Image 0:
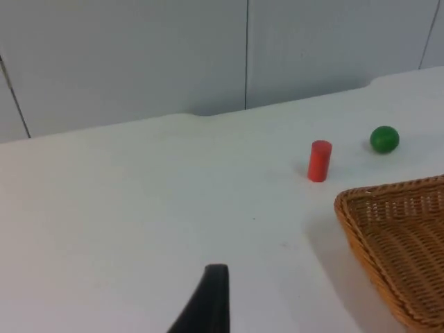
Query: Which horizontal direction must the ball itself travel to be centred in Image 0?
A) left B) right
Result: A)
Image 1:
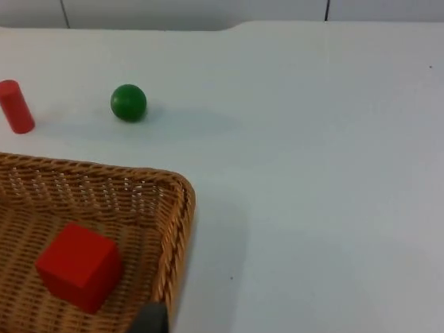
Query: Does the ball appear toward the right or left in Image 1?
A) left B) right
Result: A)
